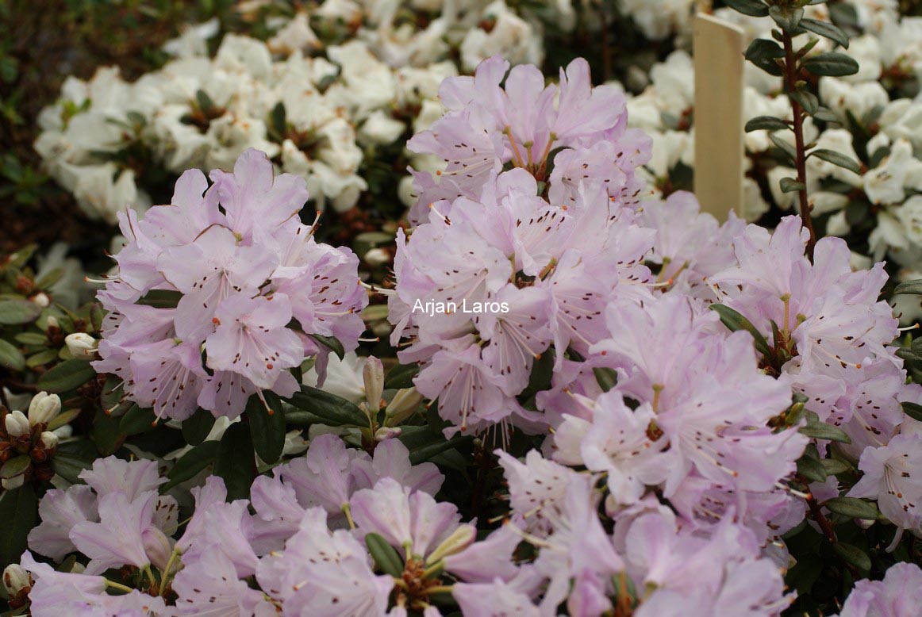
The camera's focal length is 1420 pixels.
the flower cluster @ column 224, row 294 aperture needed ... 103 mm
the stem @ column 798, row 139 aperture needed ... 4 mm
the flower bud @ column 374, row 383 aperture needed ... 8 mm
the wooden stake aperture needed ... 25 mm
range to the green leaf @ column 328, row 407 ... 601 mm
depth reading for the flower cluster @ column 224, row 294 ... 548 mm
